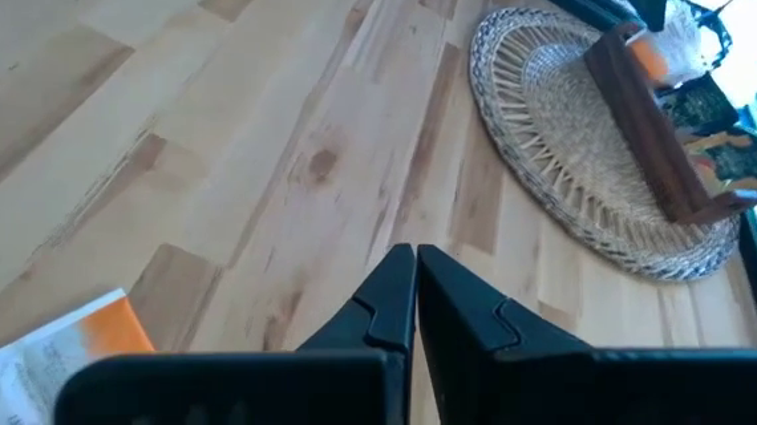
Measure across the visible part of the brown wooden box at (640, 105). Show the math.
Real size ≈ 24.3 cm
Endpoints: (595, 44), (723, 217)
Size in the image = √((723 − 595)² + (217 − 44)²) = 215 px
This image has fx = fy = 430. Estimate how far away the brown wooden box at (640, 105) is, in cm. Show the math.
Depth = focal length × real size ÷ size in the image = 430 × 24.3 ÷ 215 = 48.6 cm
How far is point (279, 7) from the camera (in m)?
0.384
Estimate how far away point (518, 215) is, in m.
0.375
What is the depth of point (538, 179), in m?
0.402
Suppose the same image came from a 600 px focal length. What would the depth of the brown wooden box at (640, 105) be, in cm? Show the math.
Depth = focal length × real size ÷ size in the image = 600 × 24.3 ÷ 215 = 67.8 cm
